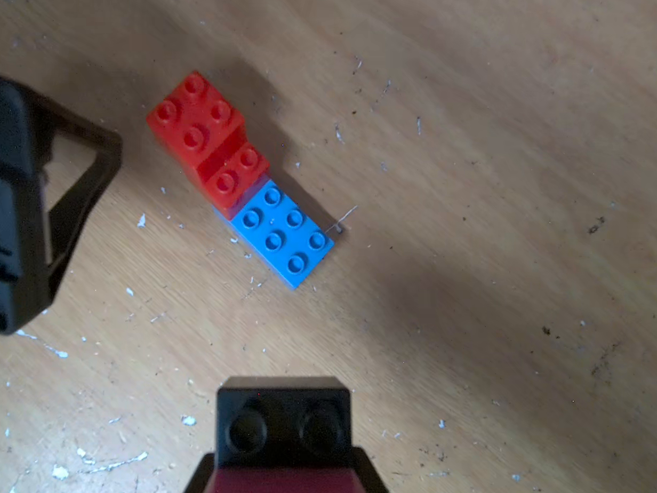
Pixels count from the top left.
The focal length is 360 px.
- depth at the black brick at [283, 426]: 8.0 centimetres
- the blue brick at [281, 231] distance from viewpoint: 18.6 centimetres
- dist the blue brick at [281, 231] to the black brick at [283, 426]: 11.7 centimetres
